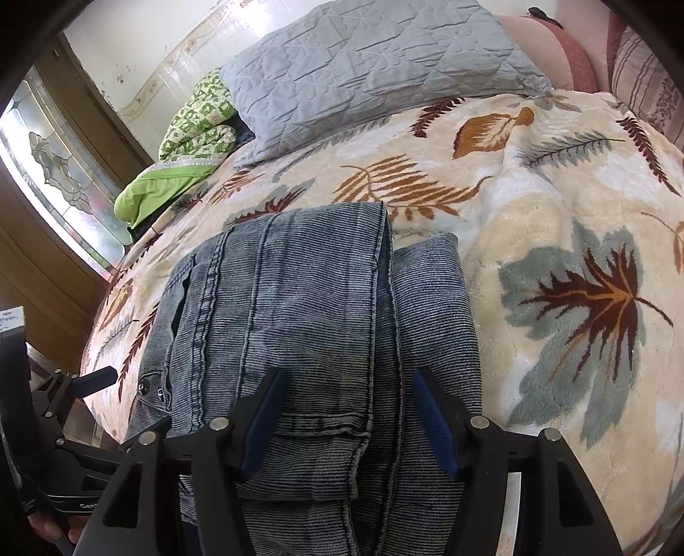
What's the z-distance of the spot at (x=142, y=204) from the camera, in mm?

about 553 millimetres

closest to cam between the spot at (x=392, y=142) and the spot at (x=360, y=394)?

the spot at (x=360, y=394)

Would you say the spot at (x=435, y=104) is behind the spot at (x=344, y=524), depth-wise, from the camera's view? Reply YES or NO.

YES

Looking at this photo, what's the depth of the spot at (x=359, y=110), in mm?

about 364 millimetres

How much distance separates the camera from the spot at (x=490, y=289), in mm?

about 128 millimetres

